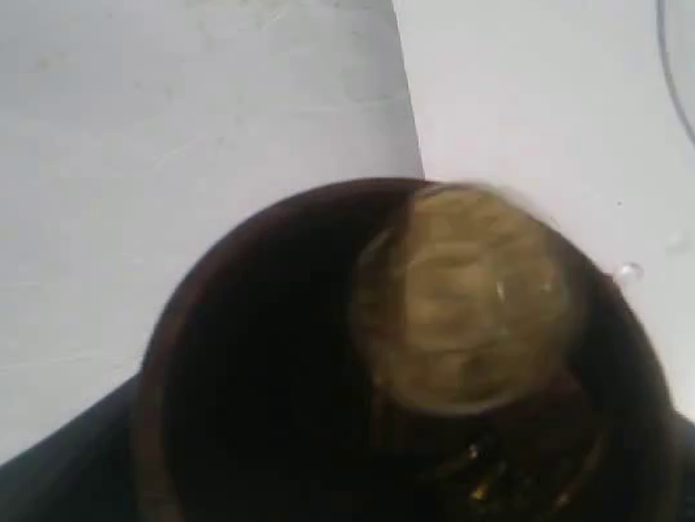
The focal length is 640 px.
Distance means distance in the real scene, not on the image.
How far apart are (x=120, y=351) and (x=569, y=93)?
0.454 m

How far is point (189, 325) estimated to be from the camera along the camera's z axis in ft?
0.295

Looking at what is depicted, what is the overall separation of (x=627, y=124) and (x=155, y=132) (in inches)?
15.86

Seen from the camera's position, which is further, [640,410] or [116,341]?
[116,341]

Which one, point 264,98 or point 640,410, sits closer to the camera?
point 640,410

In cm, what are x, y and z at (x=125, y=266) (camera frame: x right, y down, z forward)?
(-20.3, 0.5, 60.1)

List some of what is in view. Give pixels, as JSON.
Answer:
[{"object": "brown wooden cup", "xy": [257, 380]}]

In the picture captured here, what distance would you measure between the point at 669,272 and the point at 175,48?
0.450 m

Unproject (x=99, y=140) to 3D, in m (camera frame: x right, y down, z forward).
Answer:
(-0.218, -0.107, 0.573)

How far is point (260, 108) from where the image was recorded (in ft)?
2.056

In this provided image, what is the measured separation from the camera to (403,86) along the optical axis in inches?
26.78

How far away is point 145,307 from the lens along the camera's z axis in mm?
616

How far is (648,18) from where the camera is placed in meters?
0.345

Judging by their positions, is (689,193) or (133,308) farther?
(133,308)

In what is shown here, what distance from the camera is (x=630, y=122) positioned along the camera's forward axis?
397 mm

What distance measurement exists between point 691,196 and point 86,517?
385mm

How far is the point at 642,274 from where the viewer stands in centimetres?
46.3

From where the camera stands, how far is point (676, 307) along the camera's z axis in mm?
444
